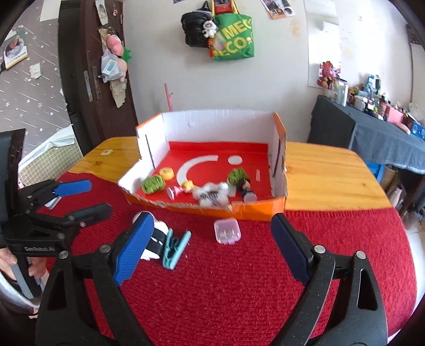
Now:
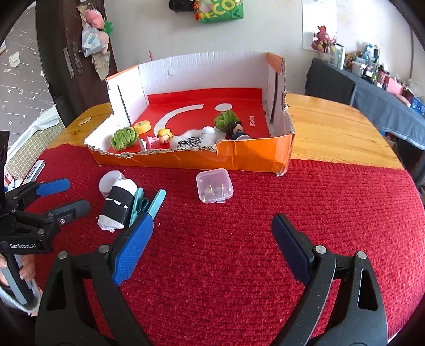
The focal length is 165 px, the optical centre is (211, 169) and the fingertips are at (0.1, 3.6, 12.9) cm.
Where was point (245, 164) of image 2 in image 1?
[250, 217]
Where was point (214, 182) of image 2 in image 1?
[227, 228]
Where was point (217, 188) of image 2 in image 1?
[229, 233]
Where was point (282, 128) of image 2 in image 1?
[280, 188]
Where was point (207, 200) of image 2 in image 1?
[222, 240]
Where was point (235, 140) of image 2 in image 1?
[244, 203]
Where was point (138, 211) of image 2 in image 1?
[171, 247]
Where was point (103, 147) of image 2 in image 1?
[133, 189]
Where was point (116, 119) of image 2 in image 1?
[143, 164]
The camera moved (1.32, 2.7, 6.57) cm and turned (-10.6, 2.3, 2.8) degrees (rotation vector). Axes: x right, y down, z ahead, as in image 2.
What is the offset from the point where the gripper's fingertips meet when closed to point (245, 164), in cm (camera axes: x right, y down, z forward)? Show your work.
Match in image 1: (250, 217)
Lens distortion: too large to triangulate
Depth by eye ≈ 17.1 cm
Right of the camera = (x − centre x) × depth / focal length = (245 − 211) × 17.1 / 165 = 3.5 cm
Down from the camera = (y − centre y) × depth / focal length = (164 − 169) × 17.1 / 165 = -0.5 cm
Offset = (right, down, depth) − fingertips = (3.5, -0.5, 17.1) − (0.1, 3.6, 12.9) = (3.4, -4.1, 4.2) cm
If I closed now, would that point be between the fingertips? no
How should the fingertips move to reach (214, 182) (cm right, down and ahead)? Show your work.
Match in image 1: (227, 228)
Lens distortion: too large to triangulate
Depth by eye ≈ 16.3 cm
Right of the camera = (x − centre x) × depth / focal length = (214 − 211) × 16.3 / 165 = 0.3 cm
Down from the camera = (y − centre y) × depth / focal length = (182 − 169) × 16.3 / 165 = 1.3 cm
Offset = (right, down, depth) − fingertips = (0.3, 1.3, 16.3) − (0.1, 3.6, 12.9) = (0.2, -2.3, 3.4) cm
If I closed now, would that point be between the fingertips? no
